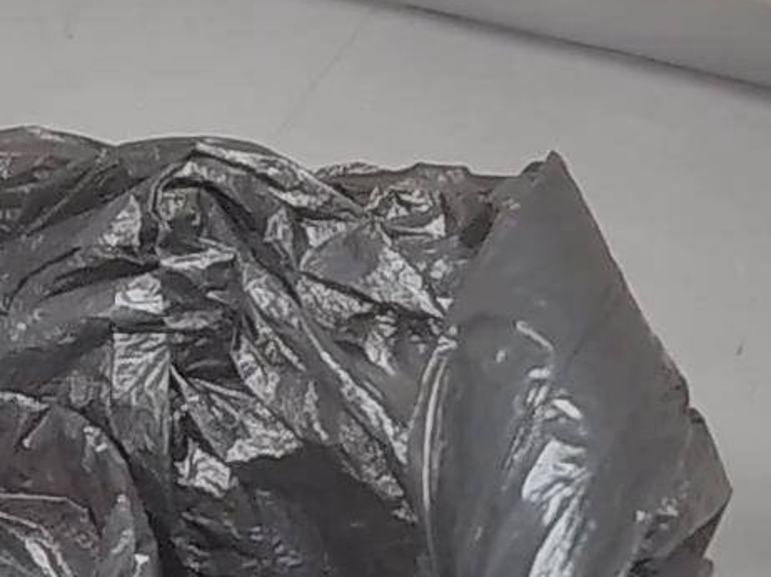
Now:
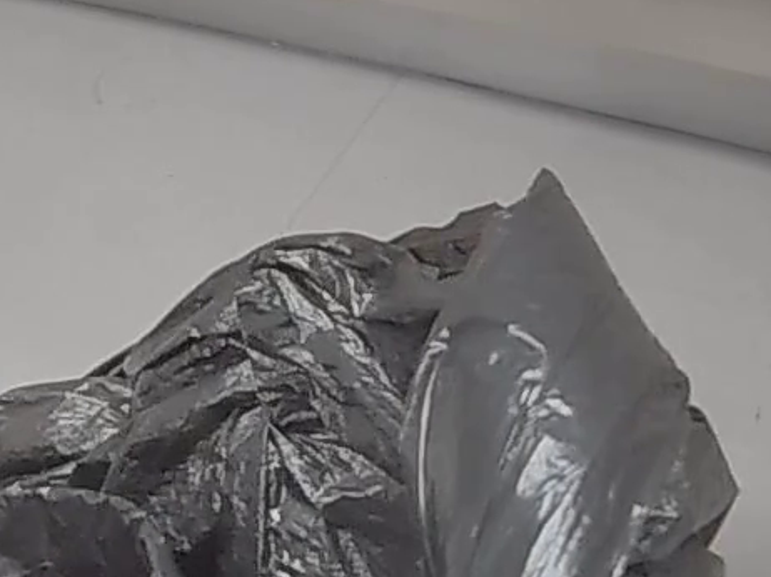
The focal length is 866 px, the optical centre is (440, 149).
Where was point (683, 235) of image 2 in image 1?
[665, 167]
